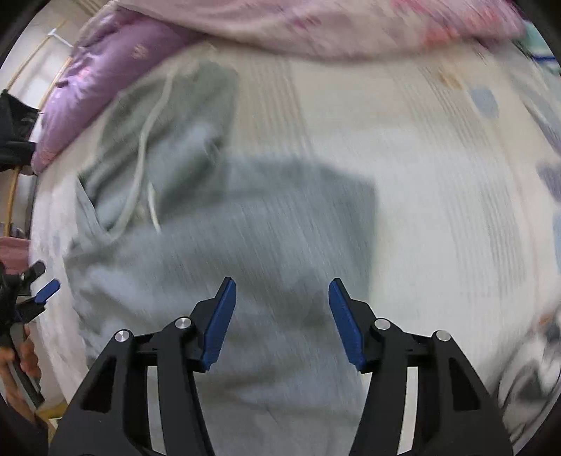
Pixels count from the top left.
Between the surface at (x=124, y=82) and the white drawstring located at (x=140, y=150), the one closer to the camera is the white drawstring located at (x=140, y=150).
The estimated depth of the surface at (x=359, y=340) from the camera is 0.071 metres.
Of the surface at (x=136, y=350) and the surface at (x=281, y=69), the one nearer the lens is the surface at (x=136, y=350).
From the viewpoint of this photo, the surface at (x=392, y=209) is 0.187 metres away.
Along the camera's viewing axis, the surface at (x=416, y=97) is 0.193 metres out.
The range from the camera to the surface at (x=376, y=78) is 0.207 metres.
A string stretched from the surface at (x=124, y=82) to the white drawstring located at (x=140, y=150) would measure 0.243 metres.
